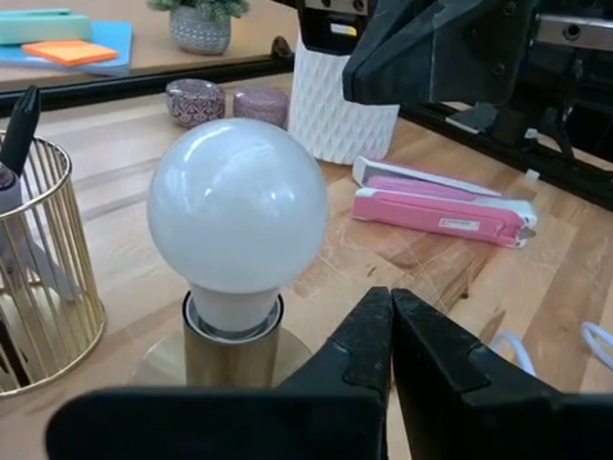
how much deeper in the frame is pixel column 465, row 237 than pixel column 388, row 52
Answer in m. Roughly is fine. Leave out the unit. 0.23
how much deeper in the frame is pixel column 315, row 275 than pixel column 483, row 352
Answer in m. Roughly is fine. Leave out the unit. 0.24
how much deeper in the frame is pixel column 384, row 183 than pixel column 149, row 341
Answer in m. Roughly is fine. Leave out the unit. 0.14
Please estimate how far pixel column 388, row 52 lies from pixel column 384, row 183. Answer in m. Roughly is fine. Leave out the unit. 0.25
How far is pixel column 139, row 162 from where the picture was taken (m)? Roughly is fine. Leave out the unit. 0.40
